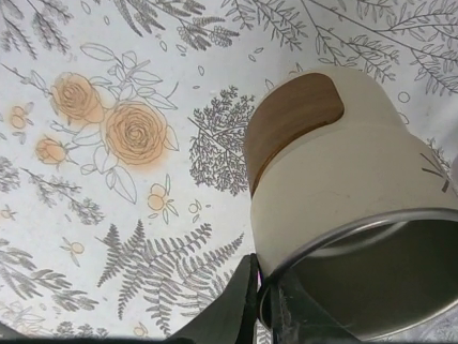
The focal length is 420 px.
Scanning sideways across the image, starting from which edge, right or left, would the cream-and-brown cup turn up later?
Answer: left
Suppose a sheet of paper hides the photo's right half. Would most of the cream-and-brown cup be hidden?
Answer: yes
